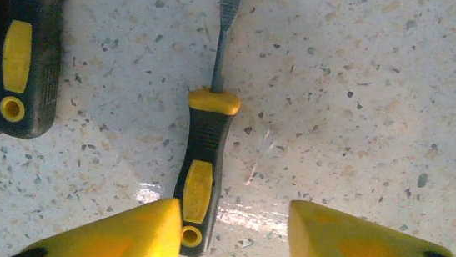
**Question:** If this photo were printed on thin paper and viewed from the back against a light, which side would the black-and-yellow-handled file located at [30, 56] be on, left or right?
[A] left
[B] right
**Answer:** B

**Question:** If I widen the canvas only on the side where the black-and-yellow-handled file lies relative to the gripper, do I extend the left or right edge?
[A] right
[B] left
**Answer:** B

